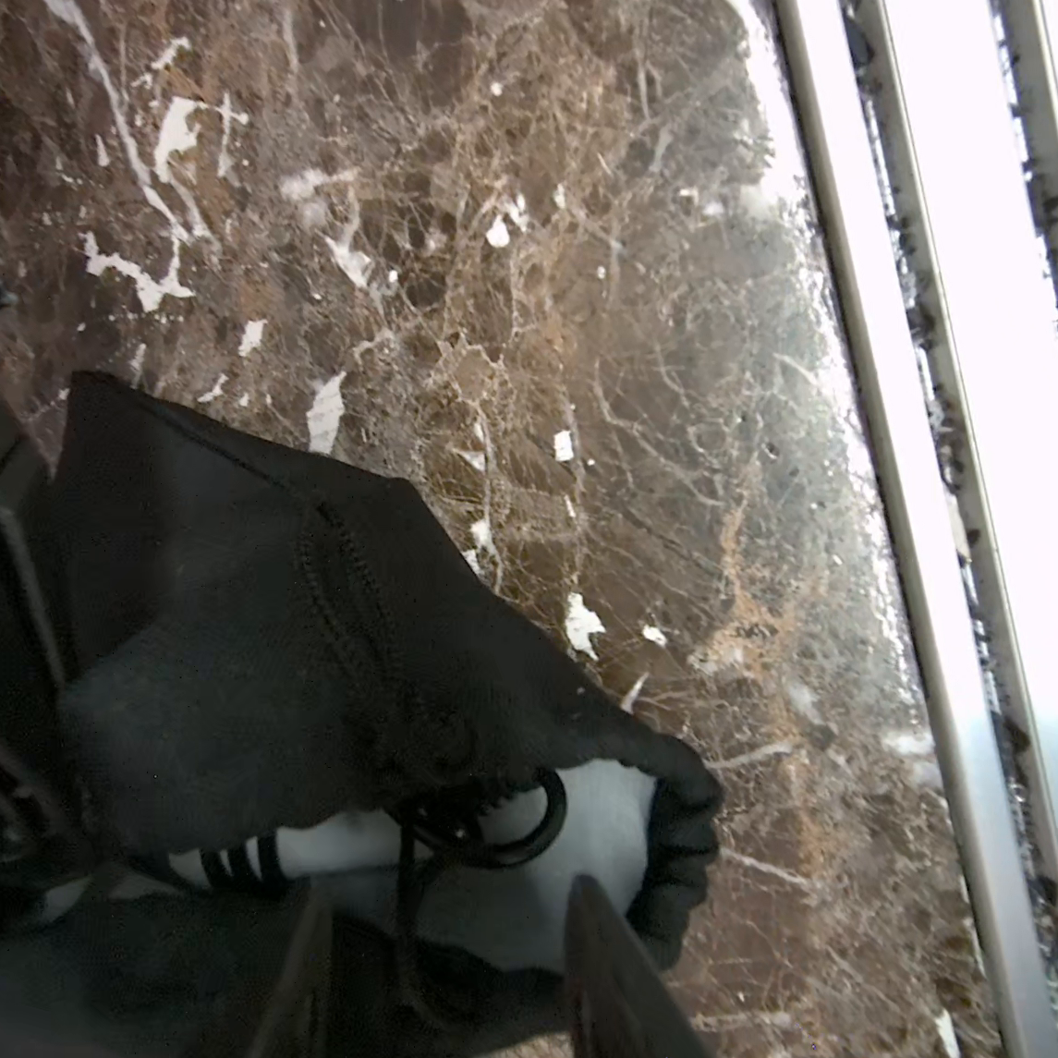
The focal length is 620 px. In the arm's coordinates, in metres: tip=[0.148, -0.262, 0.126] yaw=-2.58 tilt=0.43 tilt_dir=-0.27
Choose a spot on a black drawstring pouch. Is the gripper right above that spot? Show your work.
Black drawstring pouch: pixel (313, 675)
Going straight down, the gripper lands at: (550, 654)
Gap right in the image: about -0.030 m
Gap up in the image: about 0.026 m (as if seen from straight overhead; perspective puts the point's pixel below the landing spot)
Image right, in the arm's axes = (cos(yaw), sin(yaw)) = (cos(-2.58), sin(-2.58)) = (-0.846, -0.533)
Image up, in the arm's axes = (-sin(yaw), cos(yaw)) = (0.533, -0.846)
Move = gap right * image right + gap up * image up = -0.030 * (-0.846, -0.533) + 0.026 * (0.533, -0.846) = (0.039, -0.006) m
Goal = tip + move = (0.148, -0.262) + (0.039, -0.006) = (0.187, -0.268) m
Distance to move = sqrt(0.039^2 + (-0.006)^2) = 0.039 m
Lined up (within 0.02 m)? 0.039 >= 0.02, so no
